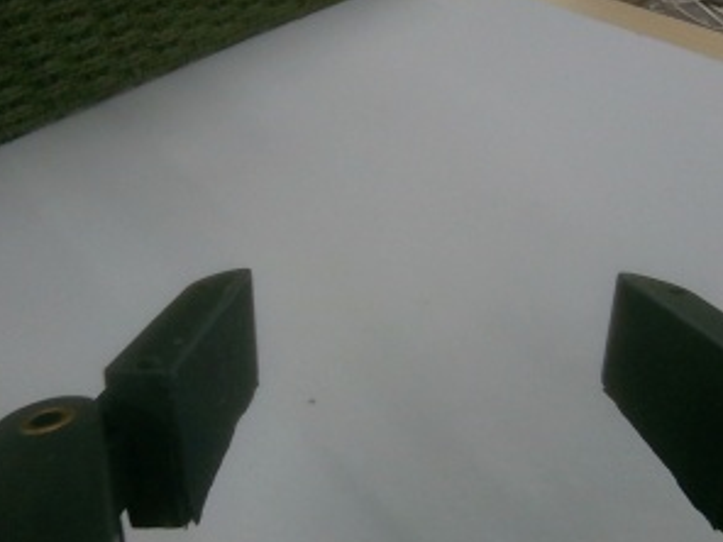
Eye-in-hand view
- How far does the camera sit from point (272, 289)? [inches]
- Approximately 9.6 in.
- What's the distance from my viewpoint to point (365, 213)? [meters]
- Approximately 0.274 m.
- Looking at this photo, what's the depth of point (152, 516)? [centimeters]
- Approximately 7.2 cm.
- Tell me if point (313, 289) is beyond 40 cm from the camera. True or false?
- False.
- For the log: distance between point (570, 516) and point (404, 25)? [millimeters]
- Approximately 365 mm.
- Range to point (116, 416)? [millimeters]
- Approximately 69 mm.
